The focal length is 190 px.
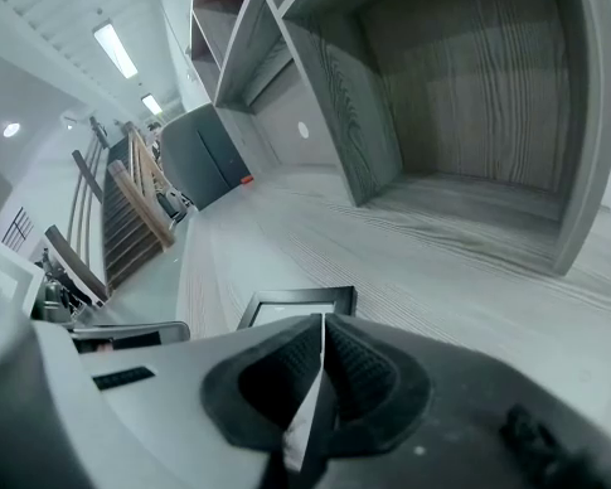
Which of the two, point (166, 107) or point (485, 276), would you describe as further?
point (166, 107)

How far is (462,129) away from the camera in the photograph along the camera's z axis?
16.9 centimetres

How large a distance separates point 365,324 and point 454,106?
270 mm

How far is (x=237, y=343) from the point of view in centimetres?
7.9

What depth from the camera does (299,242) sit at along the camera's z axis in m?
0.274

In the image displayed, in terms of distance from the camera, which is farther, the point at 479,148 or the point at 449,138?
the point at 449,138

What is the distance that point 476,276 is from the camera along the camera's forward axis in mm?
122

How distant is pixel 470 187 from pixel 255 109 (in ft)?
2.490

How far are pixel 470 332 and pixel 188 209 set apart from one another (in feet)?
14.049

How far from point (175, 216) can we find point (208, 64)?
11.427 feet

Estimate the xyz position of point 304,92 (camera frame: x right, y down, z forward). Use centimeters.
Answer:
(-1.0, -35.9, 37.0)

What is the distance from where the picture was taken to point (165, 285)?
1.606m

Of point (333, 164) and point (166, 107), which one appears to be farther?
point (166, 107)

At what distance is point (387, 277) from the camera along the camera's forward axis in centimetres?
16.7

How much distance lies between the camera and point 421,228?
18.7cm

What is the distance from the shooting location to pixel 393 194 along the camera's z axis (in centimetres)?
25.6

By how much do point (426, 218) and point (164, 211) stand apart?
3.977m

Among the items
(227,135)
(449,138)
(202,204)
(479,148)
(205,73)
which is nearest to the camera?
(479,148)

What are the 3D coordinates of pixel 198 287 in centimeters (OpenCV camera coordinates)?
(-18.2, 7.6, 30.6)

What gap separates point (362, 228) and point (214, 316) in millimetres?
220

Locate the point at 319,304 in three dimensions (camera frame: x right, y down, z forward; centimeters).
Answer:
(1.2, 5.4, 16.8)

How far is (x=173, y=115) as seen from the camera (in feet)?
10.642

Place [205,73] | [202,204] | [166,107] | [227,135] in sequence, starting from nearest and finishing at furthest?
[205,73], [227,135], [202,204], [166,107]
